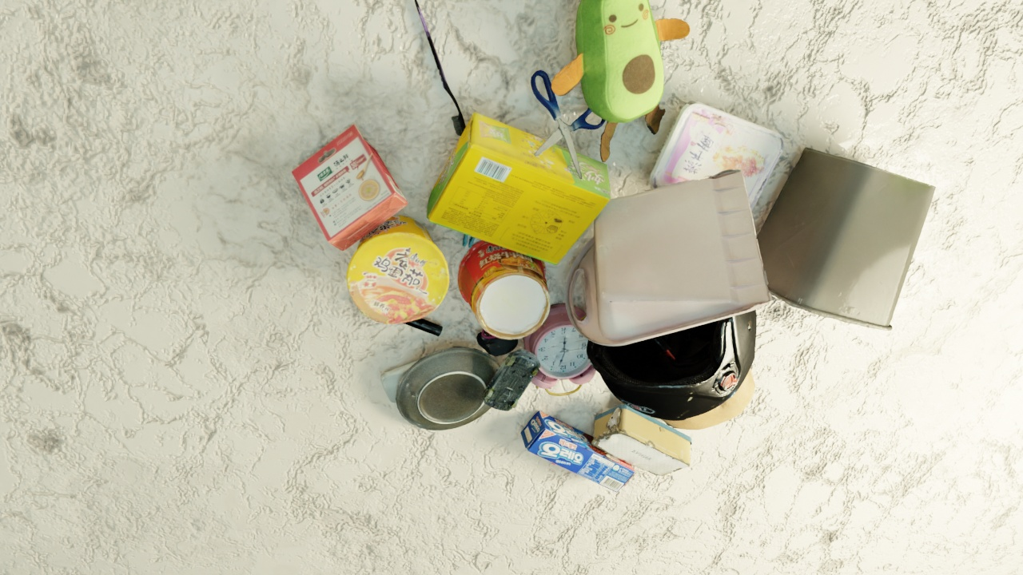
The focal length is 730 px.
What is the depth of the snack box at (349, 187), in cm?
98.9
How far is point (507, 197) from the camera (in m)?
0.976
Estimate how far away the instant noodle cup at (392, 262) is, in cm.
103.5
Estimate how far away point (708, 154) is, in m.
1.043
